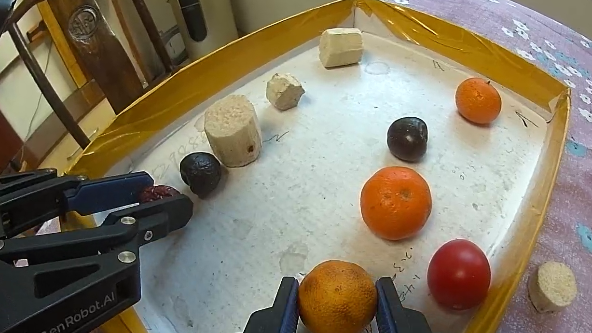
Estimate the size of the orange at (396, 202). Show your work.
True span ≈ 3.5 cm
Endpoints: (396, 166), (396, 240)
Apparent span = 240 - 166 = 74 px
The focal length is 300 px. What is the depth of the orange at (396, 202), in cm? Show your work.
Distance from the camera = focal length · true span / apparent span = 300 · 3.5 / 74 = 14.2 cm
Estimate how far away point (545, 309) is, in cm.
11.9
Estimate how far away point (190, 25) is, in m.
1.358
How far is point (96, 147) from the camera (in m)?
0.143
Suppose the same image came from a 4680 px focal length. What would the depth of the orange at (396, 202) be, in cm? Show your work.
Distance from the camera = focal length · true span / apparent span = 4680 · 3.5 / 74 = 221.4 cm
